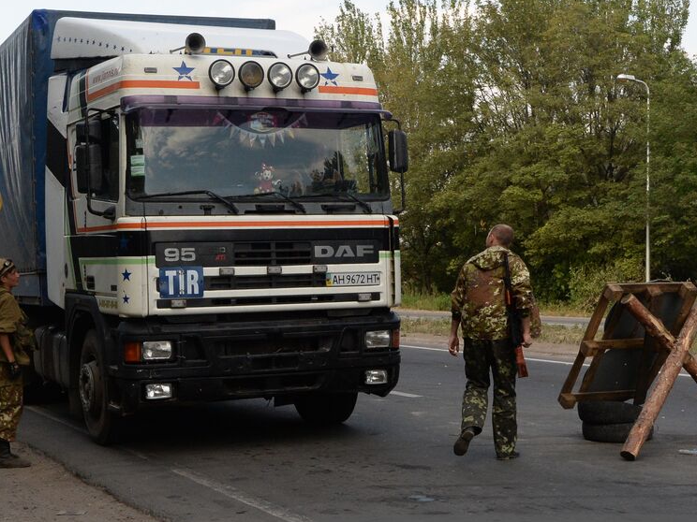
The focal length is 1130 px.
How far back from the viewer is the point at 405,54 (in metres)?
48.3

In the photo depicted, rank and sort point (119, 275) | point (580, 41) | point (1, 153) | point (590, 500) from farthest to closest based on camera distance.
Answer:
1. point (580, 41)
2. point (1, 153)
3. point (119, 275)
4. point (590, 500)

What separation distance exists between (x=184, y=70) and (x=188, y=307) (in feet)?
6.56

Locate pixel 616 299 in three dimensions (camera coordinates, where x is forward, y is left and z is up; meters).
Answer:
(9.42, -2.18, -0.32)

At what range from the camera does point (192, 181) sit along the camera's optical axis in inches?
365

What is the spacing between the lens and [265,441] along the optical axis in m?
10.2

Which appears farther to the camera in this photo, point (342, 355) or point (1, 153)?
point (1, 153)

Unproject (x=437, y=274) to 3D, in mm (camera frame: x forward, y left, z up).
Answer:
(47145, -3660, -562)

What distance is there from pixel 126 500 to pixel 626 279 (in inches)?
1228

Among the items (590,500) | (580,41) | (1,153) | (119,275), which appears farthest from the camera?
(580,41)

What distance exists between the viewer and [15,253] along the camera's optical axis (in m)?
12.1

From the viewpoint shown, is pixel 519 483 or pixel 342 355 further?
pixel 342 355

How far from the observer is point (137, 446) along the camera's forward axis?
32.8ft

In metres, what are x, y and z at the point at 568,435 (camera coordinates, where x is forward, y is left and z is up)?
(10.31, -1.96, -1.57)

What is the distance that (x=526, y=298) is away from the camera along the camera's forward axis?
911cm

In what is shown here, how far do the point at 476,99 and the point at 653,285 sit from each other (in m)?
33.2

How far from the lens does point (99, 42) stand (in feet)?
33.7

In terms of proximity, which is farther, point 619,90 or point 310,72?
point 619,90

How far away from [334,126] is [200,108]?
1.22 metres

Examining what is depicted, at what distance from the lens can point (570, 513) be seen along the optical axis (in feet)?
23.1

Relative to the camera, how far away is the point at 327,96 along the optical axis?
9.91 metres

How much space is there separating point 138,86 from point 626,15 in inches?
1340

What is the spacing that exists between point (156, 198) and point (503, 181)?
102 ft
